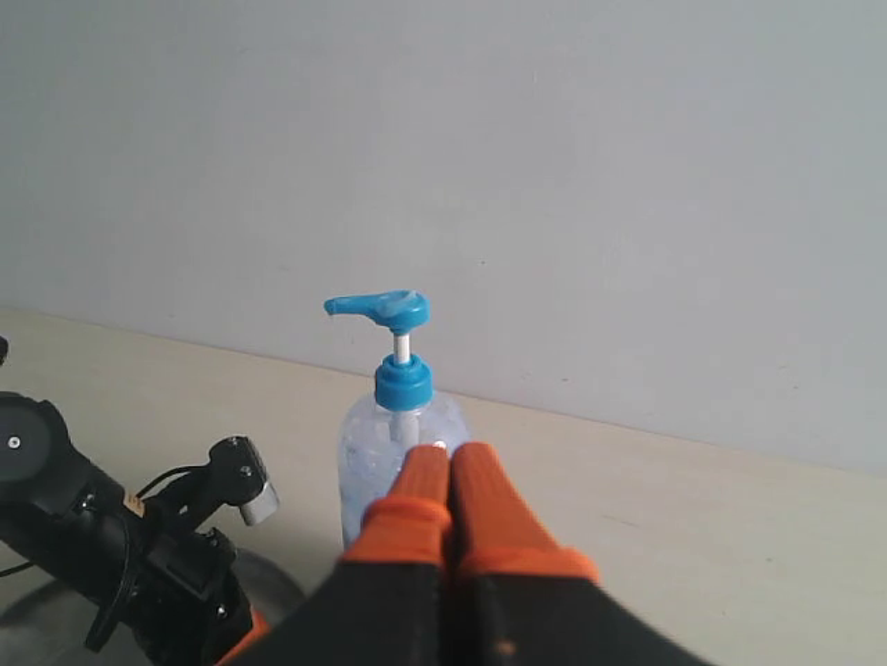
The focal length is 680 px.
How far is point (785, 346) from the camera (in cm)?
63.0
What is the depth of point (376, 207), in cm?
70.9
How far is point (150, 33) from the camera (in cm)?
70.6
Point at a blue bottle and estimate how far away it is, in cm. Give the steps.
Location: (405, 415)
Edge pixels: (343, 420), (461, 411)
Span in the image = sqrt((461 - 343)^2 + (420 - 411)^2) = 118 px
Actual span ≈ 7.6 cm
Distance = focal length * actual span / span in the image = 680 * 7.6 / 118 = 43.8 cm
